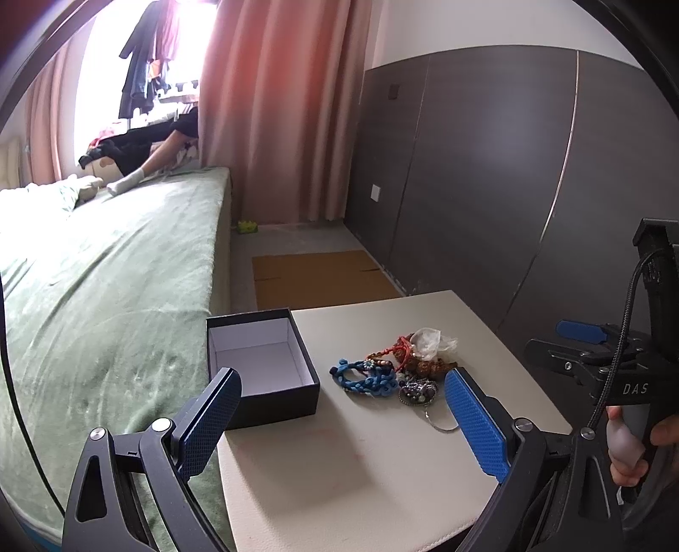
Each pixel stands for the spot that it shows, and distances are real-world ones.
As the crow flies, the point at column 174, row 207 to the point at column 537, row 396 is 109.4cm.
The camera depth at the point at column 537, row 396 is 29.0cm.
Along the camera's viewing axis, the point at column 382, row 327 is 39.1cm out.
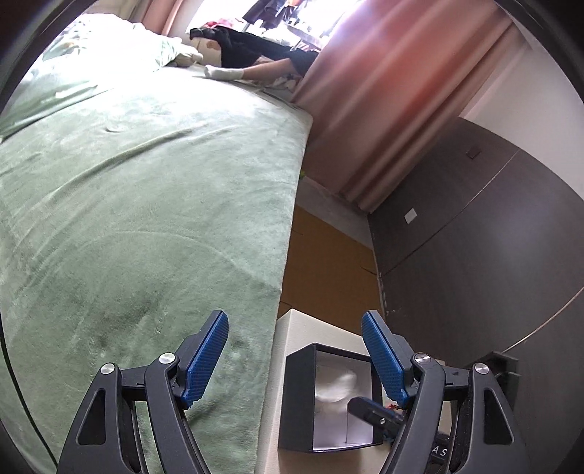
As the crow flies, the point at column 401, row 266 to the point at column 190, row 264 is 119.6cm.
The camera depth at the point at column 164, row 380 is 6.0cm.
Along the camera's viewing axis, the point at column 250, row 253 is 32.3cm out.
